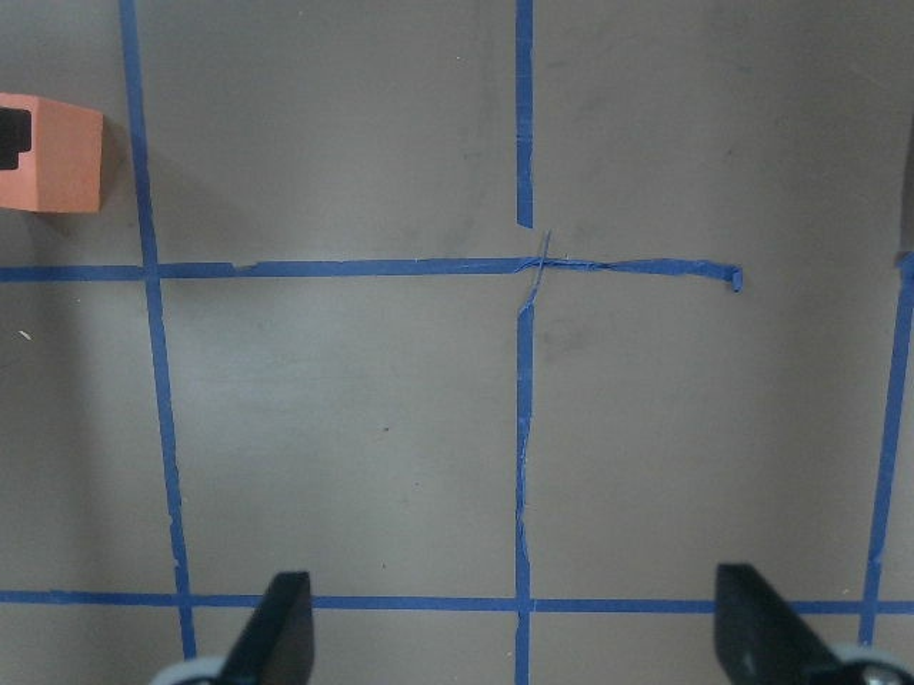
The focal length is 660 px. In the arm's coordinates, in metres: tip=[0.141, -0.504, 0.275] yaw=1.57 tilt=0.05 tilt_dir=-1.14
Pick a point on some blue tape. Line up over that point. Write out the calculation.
Blue tape: at (147, 229)
Where the gripper would land: (501, 379)
Error right in the picture ≈ -0.226 m
Error up in the picture ≈ 0.103 m
Picture right, in the arm's axes = (cos(yaw), sin(yaw)) = (cos(1.57), sin(1.57)) = (0.001, 1.000)
Picture up, in the arm's axes = (-sin(yaw), cos(yaw)) = (-1.000, 0.001)
Move = error right × picture right + error up × picture up = -0.226 × (0.001, 1.000) + 0.103 × (-1.000, 0.001) = (-0.103, -0.226) m
Goal = tip + move = (0.141, -0.504) + (-0.103, -0.226) = (0.038, -0.730) m
Distance to move = √((-0.103)² + (-0.226)²) = 0.248 m
Lined up to begin with (within 0.02 m)? 0.248 ≥ 0.02, so no
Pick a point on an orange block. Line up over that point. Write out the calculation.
Orange block: at (59, 174)
Where the gripper would land: (501, 379)
Error right in the picture ≈ -0.253 m
Error up in the picture ≈ 0.133 m
Picture right, in the arm's axes = (cos(yaw), sin(yaw)) = (cos(1.57), sin(1.57)) = (0.001, 1.000)
Picture up, in the arm's axes = (-sin(yaw), cos(yaw)) = (-1.000, 0.001)
Move = error right × picture right + error up × picture up = -0.253 × (0.001, 1.000) + 0.133 × (-1.000, 0.001) = (-0.133, -0.253) m
Goal = tip + move = (0.141, -0.504) + (-0.133, -0.253) = (0.008, -0.757) m
Distance to move = √((-0.133)² + (-0.253)²) = 0.286 m
Lined up to begin with (within 0.02 m)? 0.286 ≥ 0.02, so no
